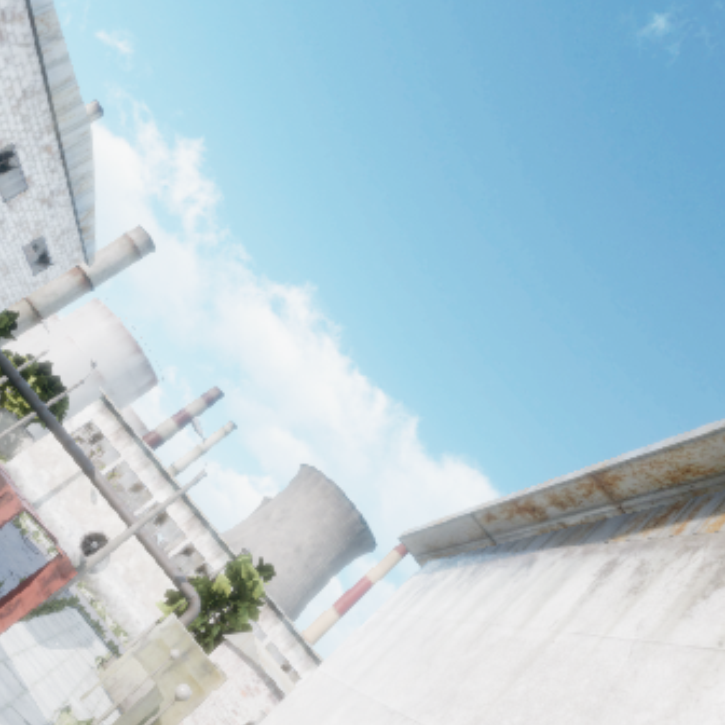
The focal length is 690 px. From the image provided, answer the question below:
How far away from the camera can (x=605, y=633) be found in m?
5.73

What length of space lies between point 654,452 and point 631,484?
24.9 inches

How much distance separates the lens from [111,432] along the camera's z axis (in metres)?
52.8

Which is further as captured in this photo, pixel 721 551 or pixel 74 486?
pixel 74 486

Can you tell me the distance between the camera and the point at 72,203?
28809 mm

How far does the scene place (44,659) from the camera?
21.5 metres

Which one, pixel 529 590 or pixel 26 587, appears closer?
pixel 529 590

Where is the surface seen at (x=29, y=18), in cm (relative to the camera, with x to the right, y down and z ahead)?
(-945, -959, 1977)

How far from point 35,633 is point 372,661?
19.0m

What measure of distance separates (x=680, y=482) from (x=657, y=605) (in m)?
1.71

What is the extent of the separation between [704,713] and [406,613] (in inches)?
252

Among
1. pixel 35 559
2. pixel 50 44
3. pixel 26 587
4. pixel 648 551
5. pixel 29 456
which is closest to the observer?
pixel 648 551

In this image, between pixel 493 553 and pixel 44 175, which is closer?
pixel 493 553

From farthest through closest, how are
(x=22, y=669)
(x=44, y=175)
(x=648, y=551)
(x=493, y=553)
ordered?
(x=44, y=175) > (x=22, y=669) > (x=493, y=553) > (x=648, y=551)

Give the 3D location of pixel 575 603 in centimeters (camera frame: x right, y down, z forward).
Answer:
(203, 235, 661)

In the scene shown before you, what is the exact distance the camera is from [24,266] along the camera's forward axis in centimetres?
3011

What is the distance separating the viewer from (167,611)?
112ft

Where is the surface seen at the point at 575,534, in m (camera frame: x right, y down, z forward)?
(2.51, 2.08, 8.24)

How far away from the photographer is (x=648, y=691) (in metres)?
4.66

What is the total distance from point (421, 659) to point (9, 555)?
2833cm

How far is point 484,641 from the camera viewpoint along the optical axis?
7.27 m

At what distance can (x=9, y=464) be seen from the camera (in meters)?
50.0

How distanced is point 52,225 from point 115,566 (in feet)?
98.6
